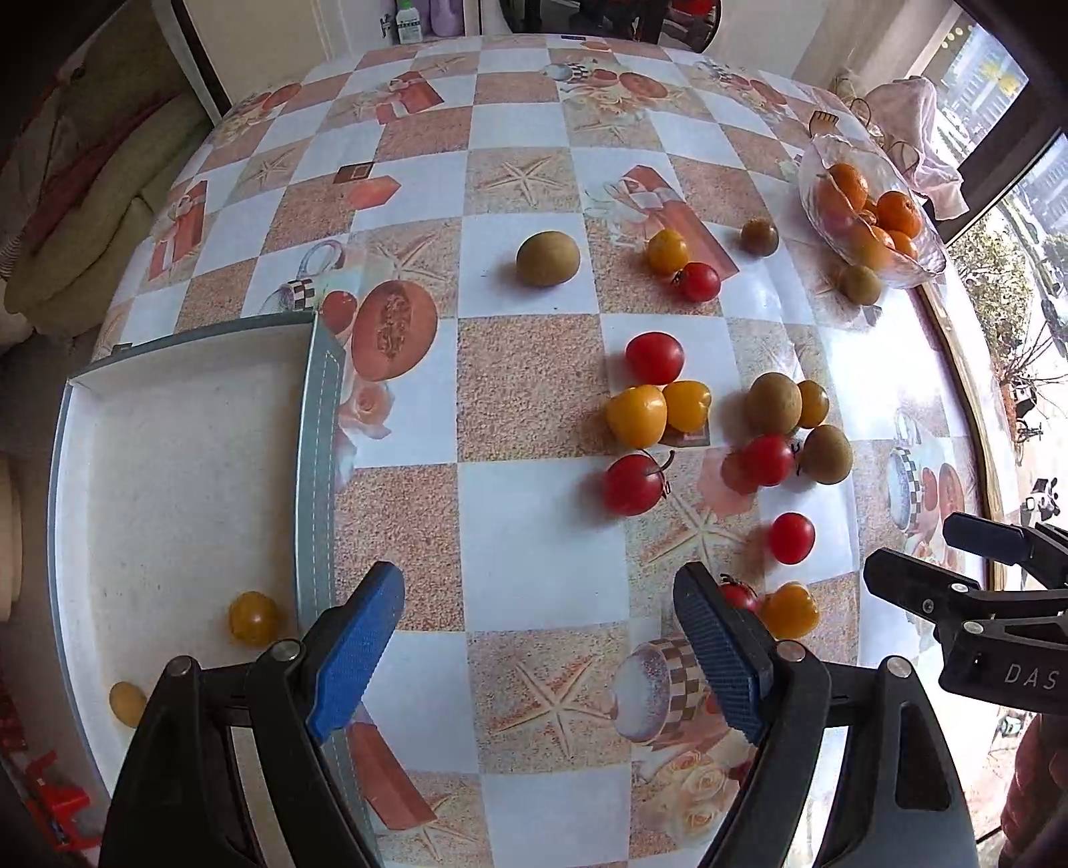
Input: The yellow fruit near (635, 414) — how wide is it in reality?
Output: 2.3 centimetres
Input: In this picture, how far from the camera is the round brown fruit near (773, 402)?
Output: 15.0 centimetres
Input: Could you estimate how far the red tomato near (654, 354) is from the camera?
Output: 15.8 centimetres
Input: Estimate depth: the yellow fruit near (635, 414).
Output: 14.8 centimetres
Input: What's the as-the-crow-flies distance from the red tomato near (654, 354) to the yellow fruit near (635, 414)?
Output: 2.9 centimetres
